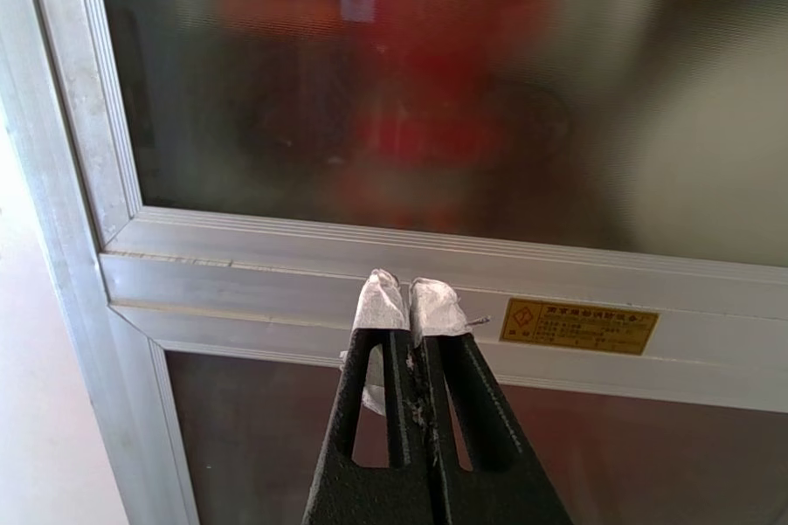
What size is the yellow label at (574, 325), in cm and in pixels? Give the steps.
Physical size ≈ 9.2 cm
Edges: (504, 318), (650, 334)
Size in the image = sqrt((650 - 504)^2 + (334 - 318)^2) = 147 px
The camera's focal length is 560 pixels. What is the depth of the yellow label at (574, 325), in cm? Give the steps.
Distance = focal length * physical size / size in the image = 560 * 9.2 / 147 = 35.0 cm
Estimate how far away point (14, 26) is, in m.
0.282
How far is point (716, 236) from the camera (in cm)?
32.5
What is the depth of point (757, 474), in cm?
41.2
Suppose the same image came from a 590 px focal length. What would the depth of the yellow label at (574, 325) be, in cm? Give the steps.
Distance = focal length * physical size / size in the image = 590 * 9.2 / 147 = 36.9 cm
